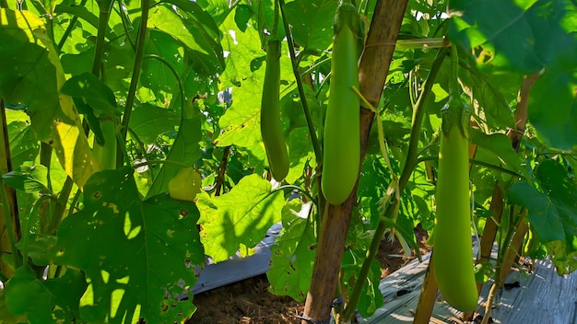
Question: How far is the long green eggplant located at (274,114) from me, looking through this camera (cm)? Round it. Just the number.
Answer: 94

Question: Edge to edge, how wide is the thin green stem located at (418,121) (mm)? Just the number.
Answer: 10

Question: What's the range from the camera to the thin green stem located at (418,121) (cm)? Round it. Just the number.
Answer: 95

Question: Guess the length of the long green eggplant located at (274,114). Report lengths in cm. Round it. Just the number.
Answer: 19

